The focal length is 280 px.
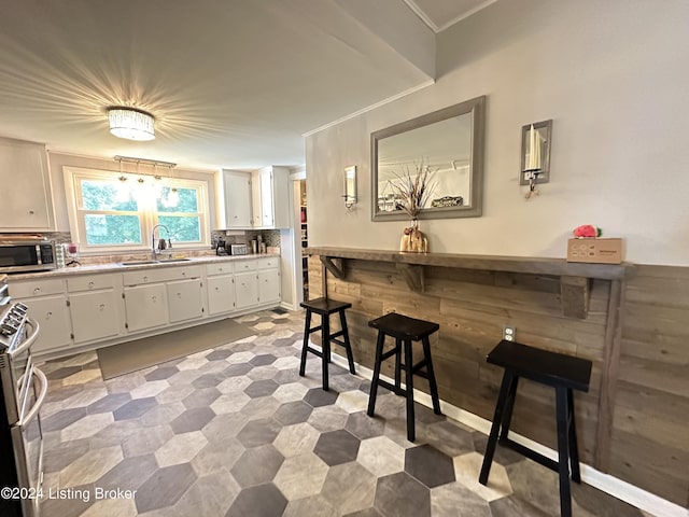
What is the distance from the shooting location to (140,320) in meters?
3.48

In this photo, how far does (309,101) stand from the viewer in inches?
86.7

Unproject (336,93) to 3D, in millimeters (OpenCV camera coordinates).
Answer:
(-59, -1204, 2072)

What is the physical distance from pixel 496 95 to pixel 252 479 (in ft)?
8.37

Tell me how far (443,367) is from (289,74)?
2.23 metres

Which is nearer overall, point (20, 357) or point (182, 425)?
point (20, 357)

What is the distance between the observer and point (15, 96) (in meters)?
1.98

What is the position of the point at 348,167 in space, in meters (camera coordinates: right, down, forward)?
(0.03, -0.82, 2.55)

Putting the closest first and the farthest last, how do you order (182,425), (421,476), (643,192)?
1. (643,192)
2. (421,476)
3. (182,425)

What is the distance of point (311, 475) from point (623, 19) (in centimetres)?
267

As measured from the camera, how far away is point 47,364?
2861 mm

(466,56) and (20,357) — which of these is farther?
(466,56)

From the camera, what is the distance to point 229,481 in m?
1.53

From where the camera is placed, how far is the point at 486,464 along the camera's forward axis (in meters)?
1.46

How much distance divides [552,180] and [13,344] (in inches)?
103

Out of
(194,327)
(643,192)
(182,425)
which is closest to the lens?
(643,192)

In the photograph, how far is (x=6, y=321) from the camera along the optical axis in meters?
1.33

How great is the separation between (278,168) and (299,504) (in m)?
4.05

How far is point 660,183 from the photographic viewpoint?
4.04 feet

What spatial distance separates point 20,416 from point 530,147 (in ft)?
8.49

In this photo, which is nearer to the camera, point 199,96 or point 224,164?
point 199,96

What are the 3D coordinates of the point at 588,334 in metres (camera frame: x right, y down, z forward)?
(1.22, 0.38, 1.43)

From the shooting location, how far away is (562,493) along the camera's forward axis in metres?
1.23
